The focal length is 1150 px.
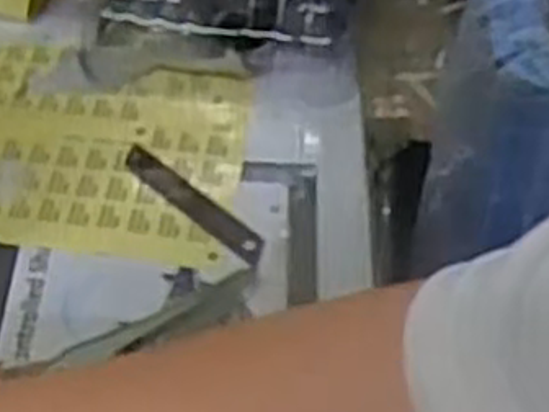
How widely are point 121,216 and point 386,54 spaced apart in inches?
7.97

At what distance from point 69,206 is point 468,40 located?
0.209 metres

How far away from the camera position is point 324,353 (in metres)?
0.335

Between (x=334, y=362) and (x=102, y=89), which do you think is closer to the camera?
(x=334, y=362)

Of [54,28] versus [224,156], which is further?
[54,28]

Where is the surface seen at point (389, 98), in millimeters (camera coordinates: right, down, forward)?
(63, -59, 642)

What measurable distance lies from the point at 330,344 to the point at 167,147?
28.3 centimetres

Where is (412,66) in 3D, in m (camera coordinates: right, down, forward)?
(0.080, -0.082, 0.682)

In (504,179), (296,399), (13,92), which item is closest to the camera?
(296,399)

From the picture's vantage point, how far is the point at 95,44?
65.1 cm

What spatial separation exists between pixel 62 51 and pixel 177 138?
9.6 cm

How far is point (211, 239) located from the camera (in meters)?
0.565

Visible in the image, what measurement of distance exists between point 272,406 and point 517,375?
0.243 feet

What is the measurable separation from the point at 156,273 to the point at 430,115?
0.194m

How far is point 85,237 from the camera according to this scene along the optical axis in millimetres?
559

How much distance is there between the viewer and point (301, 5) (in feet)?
2.003

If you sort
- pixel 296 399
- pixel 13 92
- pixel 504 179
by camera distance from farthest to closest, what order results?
1. pixel 13 92
2. pixel 504 179
3. pixel 296 399

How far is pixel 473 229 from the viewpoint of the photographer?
23.50 inches

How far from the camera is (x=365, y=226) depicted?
0.590 m

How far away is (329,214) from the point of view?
22.97 inches

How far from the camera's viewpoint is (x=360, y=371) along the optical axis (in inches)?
12.90

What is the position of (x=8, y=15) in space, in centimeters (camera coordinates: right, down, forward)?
(-15.6, -11.2, 66.9)
